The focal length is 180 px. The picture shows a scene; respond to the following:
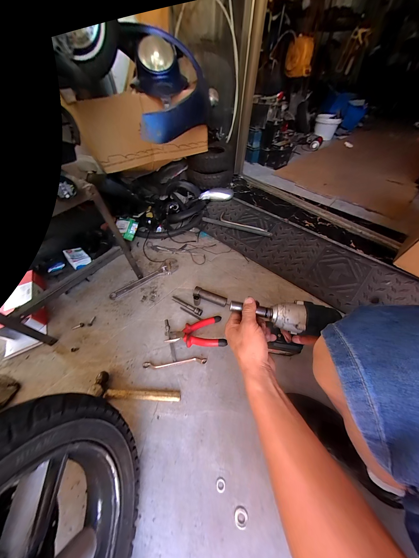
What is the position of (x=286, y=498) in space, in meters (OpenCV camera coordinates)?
(0.075, 0.213, 0.178)

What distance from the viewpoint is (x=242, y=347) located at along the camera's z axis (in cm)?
30.0

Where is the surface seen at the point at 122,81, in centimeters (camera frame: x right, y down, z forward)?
(-49.3, -111.5, 103.9)

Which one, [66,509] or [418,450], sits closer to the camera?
[418,450]

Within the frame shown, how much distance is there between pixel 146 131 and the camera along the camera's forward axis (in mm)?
612

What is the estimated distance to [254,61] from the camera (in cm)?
79.0

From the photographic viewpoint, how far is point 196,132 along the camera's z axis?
2.740ft

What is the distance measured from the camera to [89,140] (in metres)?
0.797

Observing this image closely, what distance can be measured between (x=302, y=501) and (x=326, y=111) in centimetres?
269.3

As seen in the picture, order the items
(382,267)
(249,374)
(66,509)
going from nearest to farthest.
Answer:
(249,374)
(66,509)
(382,267)

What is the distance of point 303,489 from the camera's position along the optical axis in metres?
0.175

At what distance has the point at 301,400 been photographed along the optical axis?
0.481 m

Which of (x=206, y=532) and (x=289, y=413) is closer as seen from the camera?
(x=289, y=413)

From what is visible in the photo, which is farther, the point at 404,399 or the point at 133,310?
the point at 133,310

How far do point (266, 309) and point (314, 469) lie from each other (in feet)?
0.726

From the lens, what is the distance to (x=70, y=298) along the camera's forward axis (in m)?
0.688

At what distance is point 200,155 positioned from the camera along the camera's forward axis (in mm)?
941

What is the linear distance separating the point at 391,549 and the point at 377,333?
0.175m

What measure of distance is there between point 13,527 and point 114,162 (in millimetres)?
1017

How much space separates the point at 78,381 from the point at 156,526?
36.6cm

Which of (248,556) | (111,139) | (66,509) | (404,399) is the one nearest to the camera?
(404,399)

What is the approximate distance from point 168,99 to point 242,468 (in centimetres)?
118.8

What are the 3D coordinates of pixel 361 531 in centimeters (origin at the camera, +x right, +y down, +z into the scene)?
(12.7, 21.2, 15.4)
